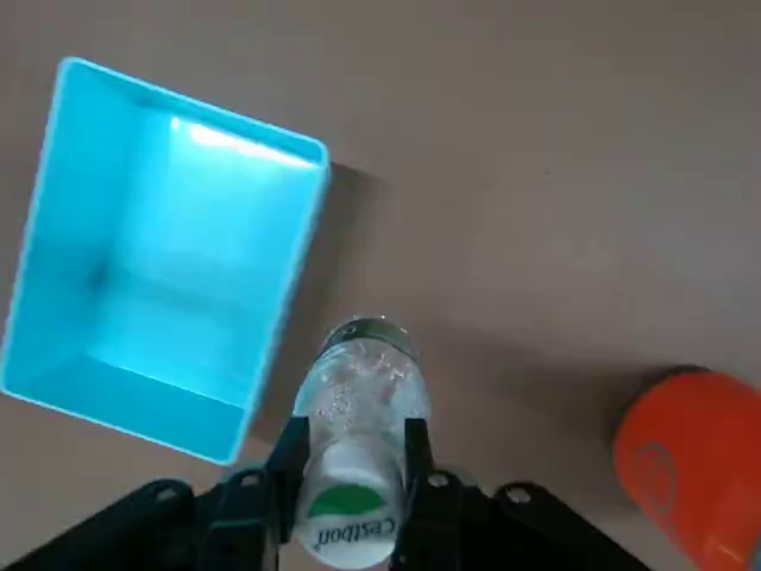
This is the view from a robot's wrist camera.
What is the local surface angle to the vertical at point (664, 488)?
~1 degree
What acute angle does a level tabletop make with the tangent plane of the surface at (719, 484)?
~88 degrees
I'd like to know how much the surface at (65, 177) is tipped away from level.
~85 degrees
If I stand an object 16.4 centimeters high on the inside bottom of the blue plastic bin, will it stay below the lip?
no
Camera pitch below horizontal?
~81 degrees
